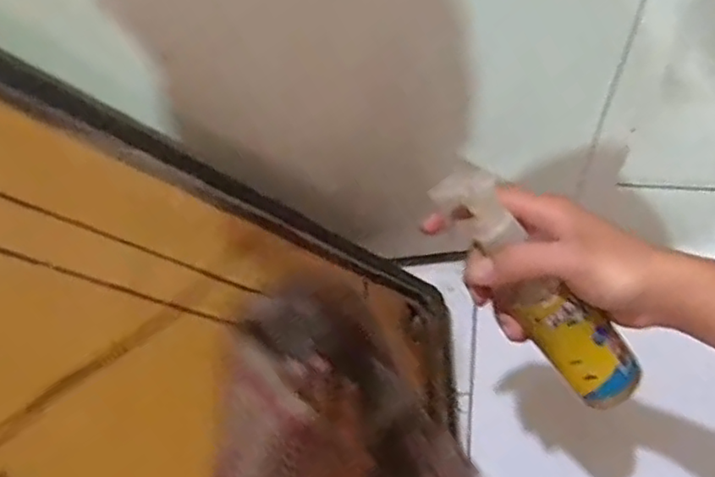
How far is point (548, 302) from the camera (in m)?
0.399
